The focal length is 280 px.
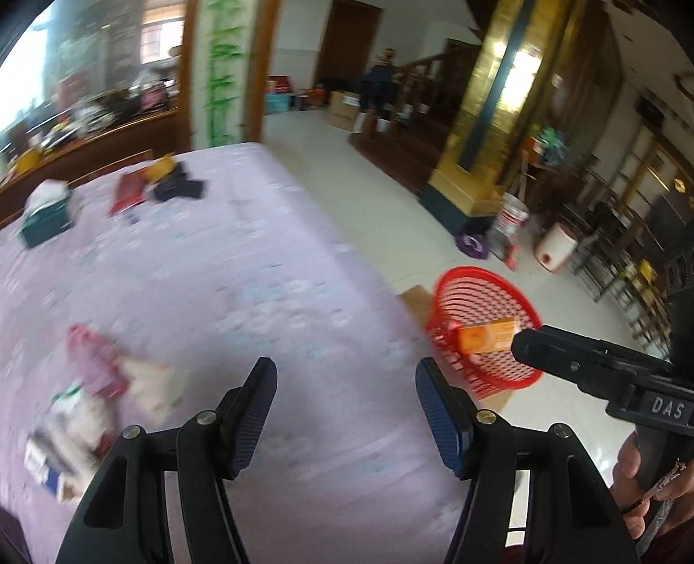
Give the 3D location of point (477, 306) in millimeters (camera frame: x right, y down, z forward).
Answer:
(227, 41, 440)

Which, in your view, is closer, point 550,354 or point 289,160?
point 550,354

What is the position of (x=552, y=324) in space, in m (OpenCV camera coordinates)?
(1.476, 0.288, 1.560)

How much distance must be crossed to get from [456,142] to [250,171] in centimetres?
169.2

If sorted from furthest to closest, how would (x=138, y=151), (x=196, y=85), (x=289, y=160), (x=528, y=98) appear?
(x=289, y=160) > (x=528, y=98) > (x=196, y=85) > (x=138, y=151)

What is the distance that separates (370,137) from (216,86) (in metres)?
2.39

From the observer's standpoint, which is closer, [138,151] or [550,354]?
[550,354]

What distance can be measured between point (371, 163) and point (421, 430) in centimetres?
263.9

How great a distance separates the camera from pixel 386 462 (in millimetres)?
220

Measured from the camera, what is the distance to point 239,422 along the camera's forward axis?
0.226 feet

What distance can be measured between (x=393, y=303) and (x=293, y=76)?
4.55m

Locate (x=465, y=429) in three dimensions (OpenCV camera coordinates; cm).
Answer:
(3.4, 4.2, 6.5)

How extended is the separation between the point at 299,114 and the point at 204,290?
3.91m

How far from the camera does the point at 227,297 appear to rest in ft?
1.04

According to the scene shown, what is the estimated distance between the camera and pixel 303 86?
361.3 centimetres

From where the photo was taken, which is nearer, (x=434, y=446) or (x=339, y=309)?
(x=434, y=446)

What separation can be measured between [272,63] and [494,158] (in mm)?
3611

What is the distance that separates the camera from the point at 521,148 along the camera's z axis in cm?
149.2

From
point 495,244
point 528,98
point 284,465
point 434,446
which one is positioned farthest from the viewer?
point 495,244

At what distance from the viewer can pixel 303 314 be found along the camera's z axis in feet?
1.05

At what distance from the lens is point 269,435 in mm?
222

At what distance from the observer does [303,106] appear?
3549mm

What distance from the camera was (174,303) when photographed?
29.4cm
